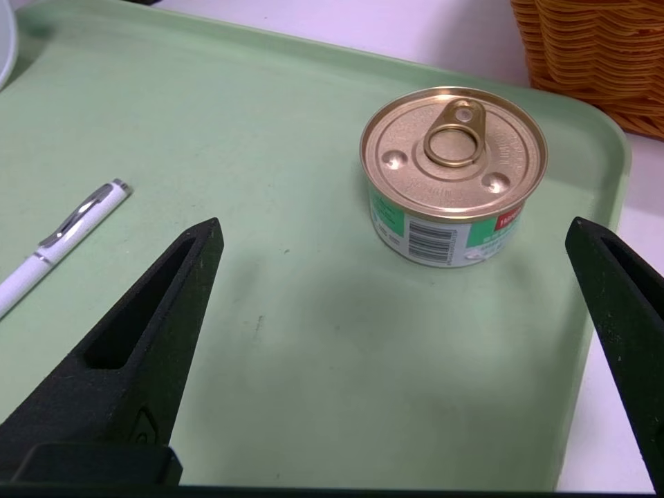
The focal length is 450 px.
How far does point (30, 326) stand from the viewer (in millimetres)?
185

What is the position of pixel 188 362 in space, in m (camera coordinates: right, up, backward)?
(-0.033, -0.026, -0.105)

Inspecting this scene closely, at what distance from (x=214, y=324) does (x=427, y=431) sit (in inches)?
3.55

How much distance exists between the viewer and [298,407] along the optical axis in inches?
6.24

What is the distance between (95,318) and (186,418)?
0.060 metres

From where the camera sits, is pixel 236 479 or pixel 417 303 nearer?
pixel 236 479

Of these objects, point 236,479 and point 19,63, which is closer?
point 236,479

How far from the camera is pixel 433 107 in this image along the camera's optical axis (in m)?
0.176

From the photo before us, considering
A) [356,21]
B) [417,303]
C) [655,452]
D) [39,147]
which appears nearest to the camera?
[655,452]

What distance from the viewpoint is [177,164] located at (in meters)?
0.236

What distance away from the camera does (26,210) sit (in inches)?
8.79

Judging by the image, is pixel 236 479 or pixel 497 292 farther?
pixel 497 292

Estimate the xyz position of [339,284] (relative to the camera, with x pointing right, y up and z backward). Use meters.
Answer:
(0.003, -0.015, -0.188)

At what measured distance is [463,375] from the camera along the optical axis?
16.1cm

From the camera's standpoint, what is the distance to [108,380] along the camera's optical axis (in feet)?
0.255

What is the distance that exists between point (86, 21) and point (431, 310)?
0.312 meters

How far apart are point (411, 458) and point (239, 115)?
19.7 centimetres

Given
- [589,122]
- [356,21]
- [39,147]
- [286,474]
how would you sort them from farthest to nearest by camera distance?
[356,21] → [39,147] → [589,122] → [286,474]

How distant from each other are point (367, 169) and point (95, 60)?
0.228 meters

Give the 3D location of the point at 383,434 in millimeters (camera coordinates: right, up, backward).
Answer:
(18, -63, -150)

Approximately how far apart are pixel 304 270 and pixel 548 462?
114 mm

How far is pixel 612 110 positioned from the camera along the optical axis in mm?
202

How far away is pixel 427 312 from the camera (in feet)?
0.581
